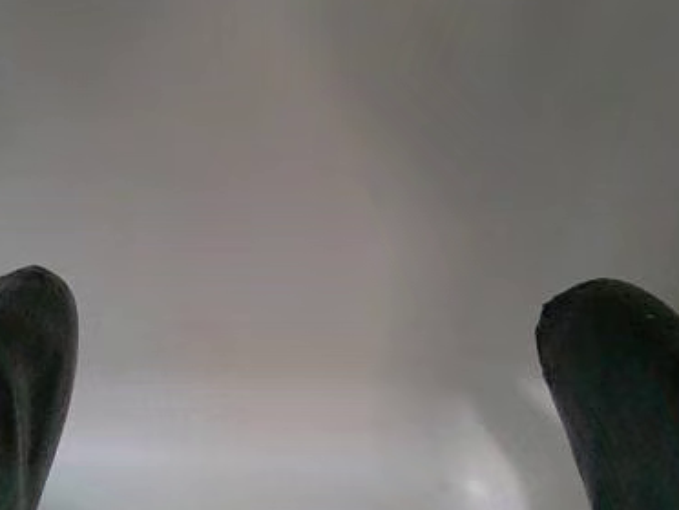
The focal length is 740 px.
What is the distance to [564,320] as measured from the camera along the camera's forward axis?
9.5 centimetres

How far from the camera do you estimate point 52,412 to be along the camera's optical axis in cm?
8.3

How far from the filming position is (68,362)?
0.298 ft

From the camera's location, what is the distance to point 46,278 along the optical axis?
9.2 centimetres

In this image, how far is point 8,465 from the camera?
0.224ft

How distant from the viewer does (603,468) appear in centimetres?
8.8

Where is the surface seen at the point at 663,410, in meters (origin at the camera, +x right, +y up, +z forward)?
(0.031, -0.015, 0.076)

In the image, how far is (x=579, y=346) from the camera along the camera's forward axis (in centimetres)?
9.2

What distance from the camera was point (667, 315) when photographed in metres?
0.087

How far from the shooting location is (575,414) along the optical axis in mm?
93

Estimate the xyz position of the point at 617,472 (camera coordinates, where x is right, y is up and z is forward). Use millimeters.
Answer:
(30, -24, 85)
